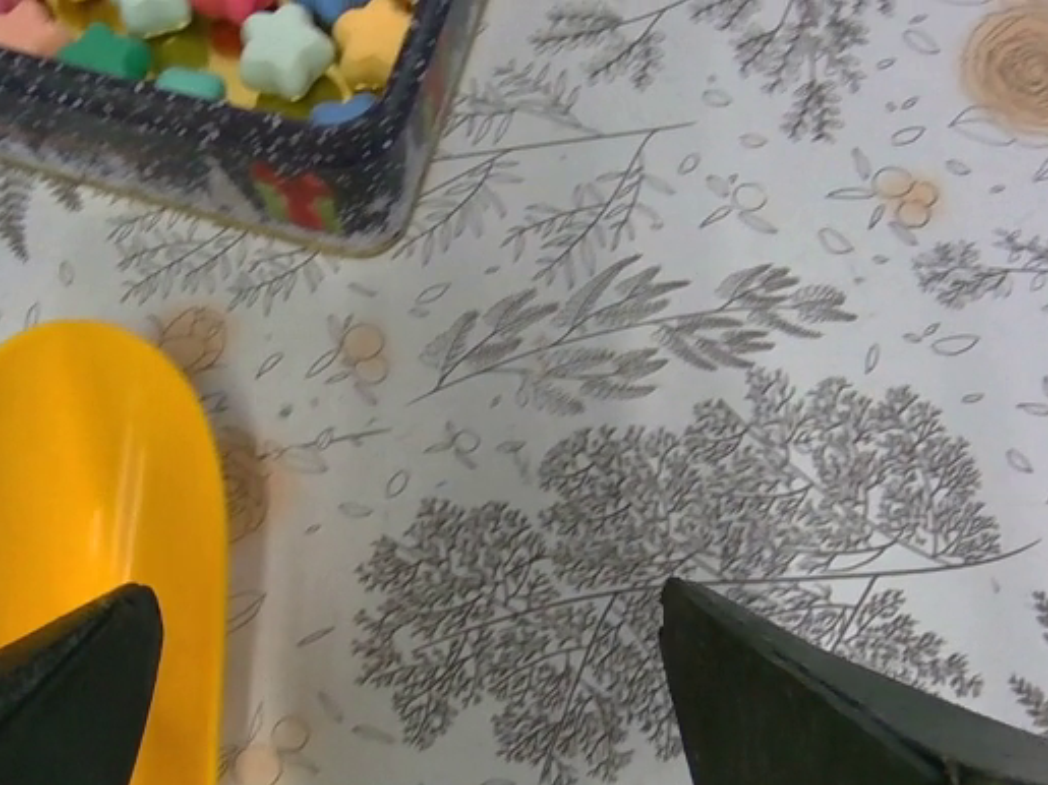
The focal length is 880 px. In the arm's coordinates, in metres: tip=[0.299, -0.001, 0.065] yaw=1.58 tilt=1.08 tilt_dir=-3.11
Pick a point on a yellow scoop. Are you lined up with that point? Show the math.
Yellow scoop: at (70, 501)
Going straight down, the gripper lands at: (422, 625)
Error right in the image ~ -0.069 m
Error up in the image ~ 0.023 m
Image right, in the arm's axes = (cos(yaw), sin(yaw)) = (cos(1.58), sin(1.58)) = (-0.009, 1.000)
Image up, in the arm's axes = (-sin(yaw), cos(yaw)) = (-1.000, -0.009)
Move = error right * image right + error up * image up = -0.069 * (-0.009, 1.000) + 0.023 * (-1.000, -0.009) = (-0.022, -0.069) m
Goal = tip + move = (0.299, -0.001) + (-0.022, -0.069) = (0.277, -0.070) m
Length of the move = sqrt((-0.022)**2 + (-0.069)**2) = 0.072 m
Lined up (within 0.02 m)? 0.072 >= 0.02, so no
